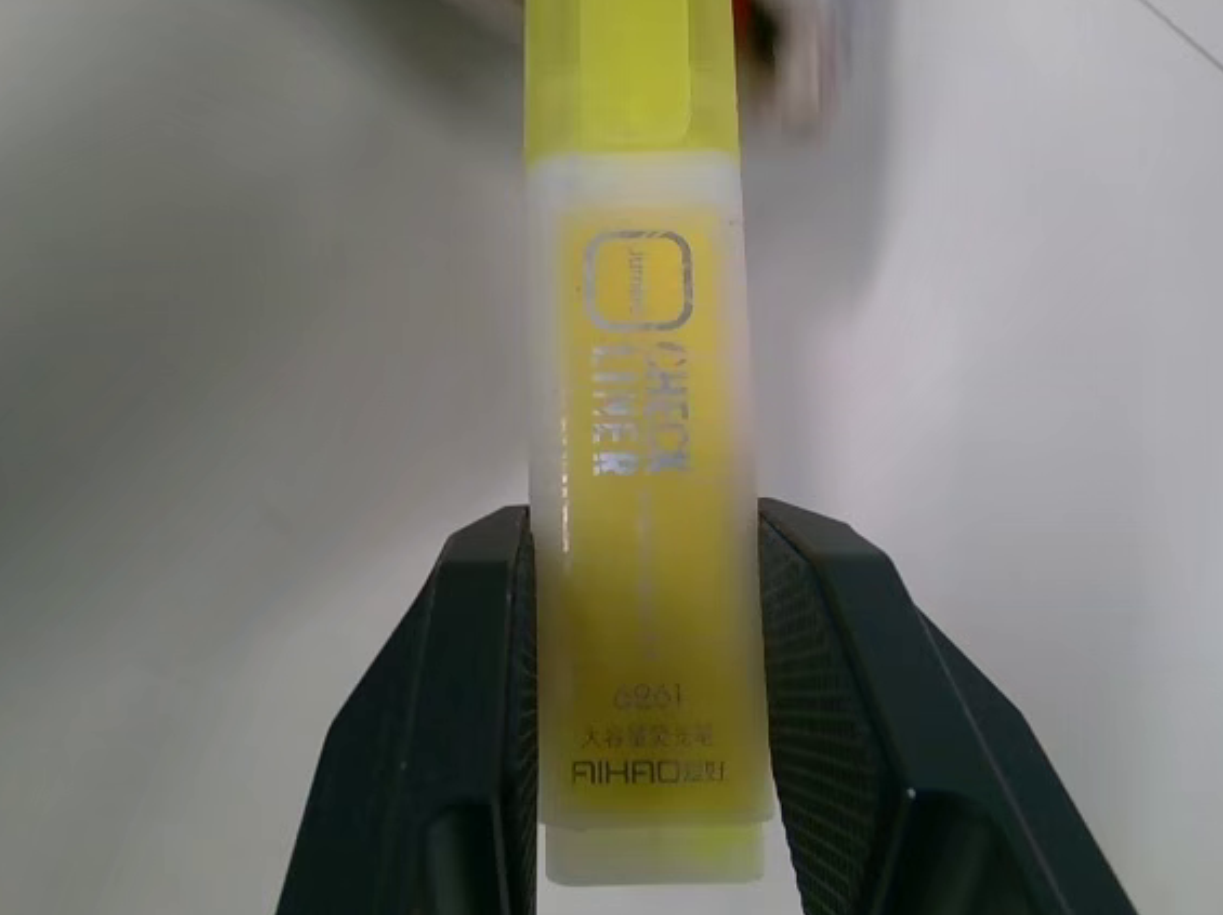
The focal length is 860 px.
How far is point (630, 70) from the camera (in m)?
0.093
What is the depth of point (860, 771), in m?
0.062
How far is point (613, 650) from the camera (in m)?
0.085
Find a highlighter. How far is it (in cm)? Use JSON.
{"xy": [639, 435], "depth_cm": 8.7}
